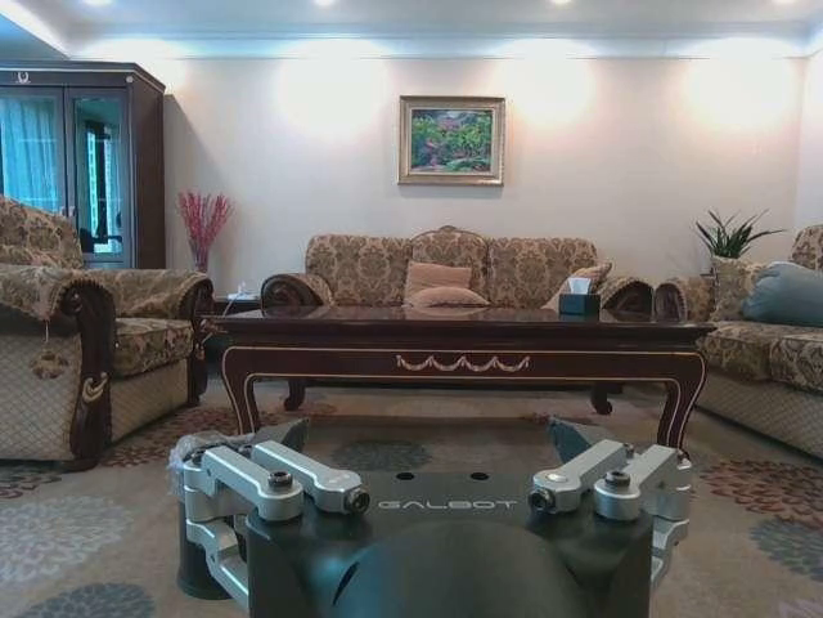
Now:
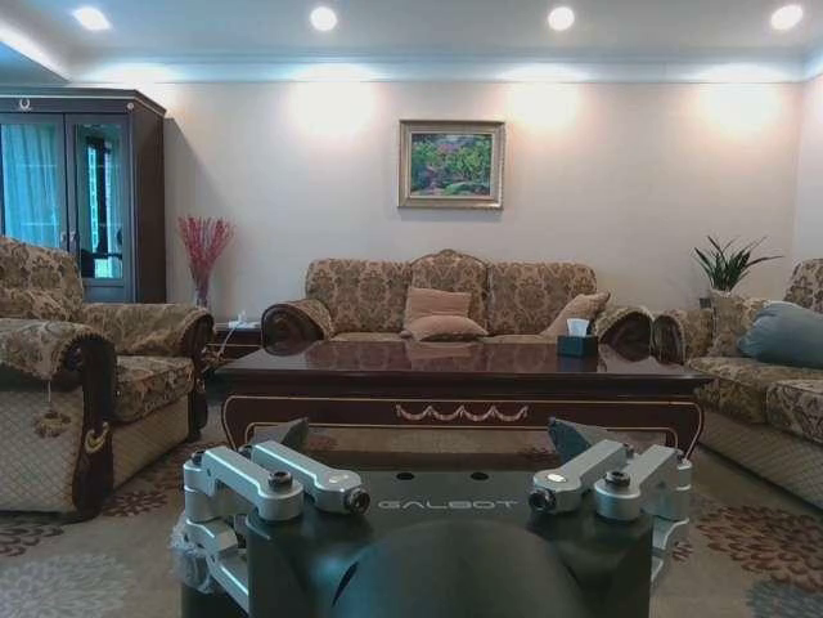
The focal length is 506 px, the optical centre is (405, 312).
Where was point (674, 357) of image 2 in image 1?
[676, 321]
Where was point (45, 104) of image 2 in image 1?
[44, 78]
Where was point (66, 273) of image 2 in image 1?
[64, 237]
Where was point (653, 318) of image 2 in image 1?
[655, 287]
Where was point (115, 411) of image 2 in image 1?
[113, 364]
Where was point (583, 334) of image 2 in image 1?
[584, 292]
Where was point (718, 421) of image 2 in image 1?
[720, 383]
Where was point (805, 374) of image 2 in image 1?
[808, 330]
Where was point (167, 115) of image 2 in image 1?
[167, 91]
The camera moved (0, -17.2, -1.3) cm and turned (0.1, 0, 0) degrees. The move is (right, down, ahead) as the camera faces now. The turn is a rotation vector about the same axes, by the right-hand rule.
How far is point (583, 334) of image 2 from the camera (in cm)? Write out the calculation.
In image 1: (584, 292)
Lens distortion: small
Without the rotation = (584, 292) rotated by (-0.1, 0, 0) degrees = (584, 293)
Disparity in y = 293 - 334 = -41 px
Pixels from centre = 293 - 312 = -19 px
Depth = (focal length × move down - pixels from centre × move ahead) / disparity = (506 × (-17.2) - (-19) × (-1.3)) / (-41) = (-8703.2 - 24.7) / (-41) = -8727.9 / (-41) = 212.9 cm
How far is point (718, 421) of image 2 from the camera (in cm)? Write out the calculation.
In image 1: (720, 383)
Lens distortion: small
Without the rotation = (720, 383) rotated by (-0.1, 0, 0) degrees = (720, 384)
Disparity in y = 384 - 421 = -37 px
Pixels from centre = 384 - 312 = 72 px
Depth = (focal length × move down - pixels from centre × move ahead) / disparity = (506 × (-17.2) - 72 × (-1.3)) / (-37) = (-8703.2 - (-93.6)) / (-37) = -8609.6 / (-37) = 232.7 cm
